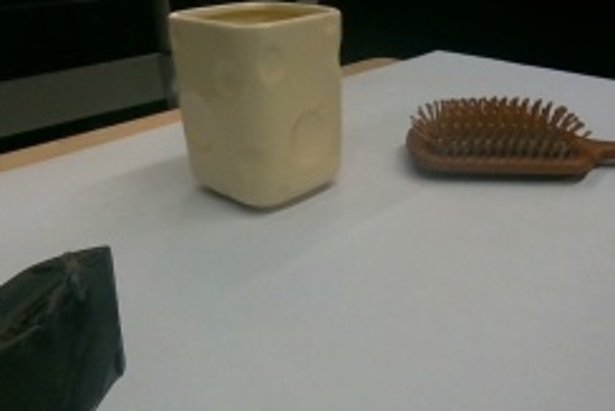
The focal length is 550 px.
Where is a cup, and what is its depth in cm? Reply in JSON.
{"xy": [258, 99], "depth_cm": 29.9}
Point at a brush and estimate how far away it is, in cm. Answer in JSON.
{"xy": [548, 142], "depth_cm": 37.4}
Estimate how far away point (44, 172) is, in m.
0.400
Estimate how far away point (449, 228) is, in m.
0.323
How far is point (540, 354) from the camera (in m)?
0.230
